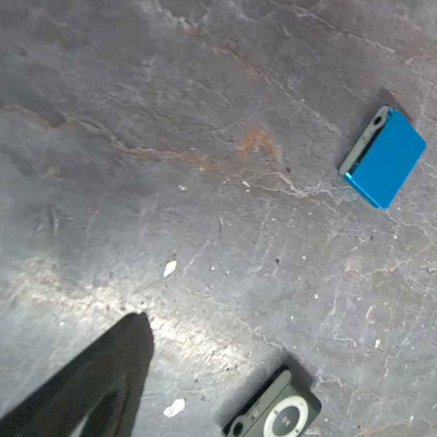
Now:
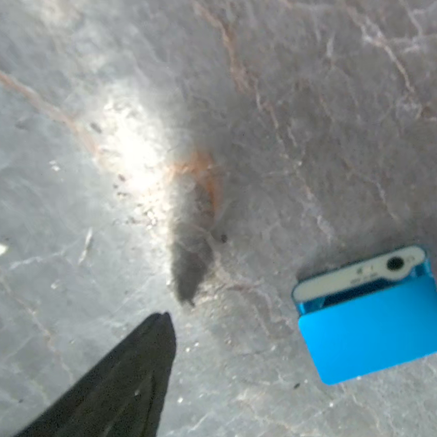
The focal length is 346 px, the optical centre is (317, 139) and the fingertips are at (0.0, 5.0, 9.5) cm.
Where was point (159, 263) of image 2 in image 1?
[263, 210]
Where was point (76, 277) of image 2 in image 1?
[223, 252]
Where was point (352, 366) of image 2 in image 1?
[390, 187]
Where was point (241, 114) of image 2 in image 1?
[262, 92]
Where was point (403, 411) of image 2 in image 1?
[432, 212]
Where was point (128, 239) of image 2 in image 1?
[240, 206]
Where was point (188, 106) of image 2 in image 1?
[235, 105]
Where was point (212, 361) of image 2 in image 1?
[320, 255]
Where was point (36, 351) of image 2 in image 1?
[222, 323]
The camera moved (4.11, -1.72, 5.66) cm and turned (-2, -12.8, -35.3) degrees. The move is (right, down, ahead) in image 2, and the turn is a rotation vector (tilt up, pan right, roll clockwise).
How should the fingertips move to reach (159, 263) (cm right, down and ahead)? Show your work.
Same point in image 1: (263, 210)
Lens distortion: small
Corrected for the turn = (263, 210) rotated by (2, 12.8, 35.3) degrees = (309, 177)
Shift in x = 309 - 159 = 150 px
Pixels from centre = 309 - 317 = -8 px
Depth = (focal length · move right - pixels from centre · move ahead) / shift = (346 · 4.11 - (-8) · 5.66) / 150 = (1422.06 - (-45.28)) / 150 = 1467.34 / 150 = 9.8 cm
Right of the camera ≈ -4.5 cm
Down from the camera ≈ 3.3 cm
From the fingertips = (right, down, depth) - fingertips = (-4.5, 3.3, 9.8) - (0.0, 5.0, 9.5) = (-4.5, -1.7, 0.3) cm
Between the fingers? maybe
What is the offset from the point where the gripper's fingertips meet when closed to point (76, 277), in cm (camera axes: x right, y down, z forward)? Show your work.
Same point in image 1: (223, 252)
Lens distortion: small
Corrected for the turn = (223, 252) rotated by (2, 12.8, 35.3) degrees = (257, 186)
Shift in x = 257 - 76 = 181 px
Pixels from centre = 257 - 317 = -60 px
Depth = (focal length · move right - pixels from centre · move ahead) / shift = (346 · 4.11 - (-60) · 5.66) / 181 = (1422.06 - (-339.6)) / 181 = 1761.66 / 181 = 9.7 cm
Right of the camera ≈ -6.8 cm
Down from the camera ≈ 3.7 cm
From the fingertips = (right, down, depth) - fingertips = (-6.8, 3.7, 9.7) - (0.0, 5.0, 9.5) = (-6.8, -1.3, 0.2) cm
Between the fingers? no
